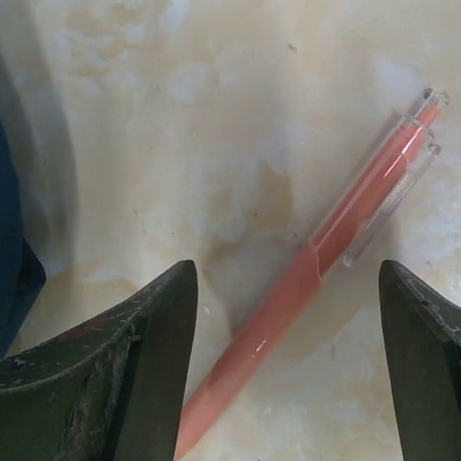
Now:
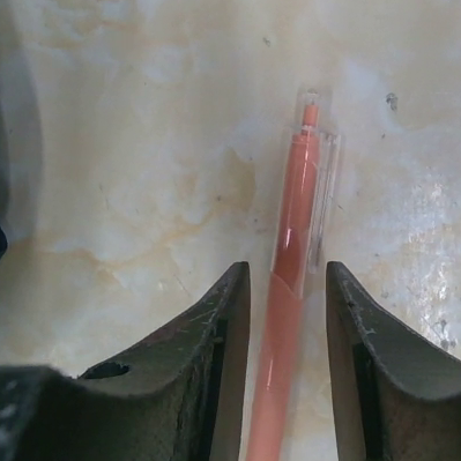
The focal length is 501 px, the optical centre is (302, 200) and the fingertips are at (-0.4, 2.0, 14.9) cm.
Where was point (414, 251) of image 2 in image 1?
out of view
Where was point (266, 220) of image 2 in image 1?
[306, 233]
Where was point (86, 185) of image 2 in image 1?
[121, 212]
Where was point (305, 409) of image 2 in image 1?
[364, 437]
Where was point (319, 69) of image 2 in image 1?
[349, 71]
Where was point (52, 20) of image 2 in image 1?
[79, 49]
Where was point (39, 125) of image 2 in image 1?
[72, 155]
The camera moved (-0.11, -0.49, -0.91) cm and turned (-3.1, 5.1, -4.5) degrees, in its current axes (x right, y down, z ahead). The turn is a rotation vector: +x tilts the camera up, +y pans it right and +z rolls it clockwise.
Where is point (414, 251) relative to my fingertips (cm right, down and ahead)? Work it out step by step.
Match in image 1: out of view, so can't triangulate
Depth by eye ≈ 16.5 cm
Right of the camera = (x − centre x) × depth ÷ focal length = (414 − 302) × 16.5 ÷ 501 = 3.7 cm
Down from the camera = (y − centre y) × depth ÷ focal length = (251 − 200) × 16.5 ÷ 501 = 1.7 cm
From the fingertips = (right, down, depth) − fingertips = (3.7, 1.7, 16.5) − (-0.4, 2.0, 14.9) = (4.1, -0.3, 1.6) cm
Would closing now pinch that exact spot? maybe
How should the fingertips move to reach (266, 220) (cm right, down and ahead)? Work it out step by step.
Match in image 1: (306, 233)
Lens distortion: small, but there's too little parallax to triangulate reliably
Depth by eye ≈ 16.4 cm
Right of the camera = (x − centre x) × depth ÷ focal length = (266 − 302) × 16.4 ÷ 501 = -1.2 cm
Down from the camera = (y − centre y) × depth ÷ focal length = (220 − 200) × 16.4 ÷ 501 = 0.7 cm
From the fingertips = (right, down, depth) − fingertips = (-1.2, 0.7, 16.4) − (-0.4, 2.0, 14.9) = (-0.8, -1.3, 1.5) cm
Would closing now pinch that exact spot? no
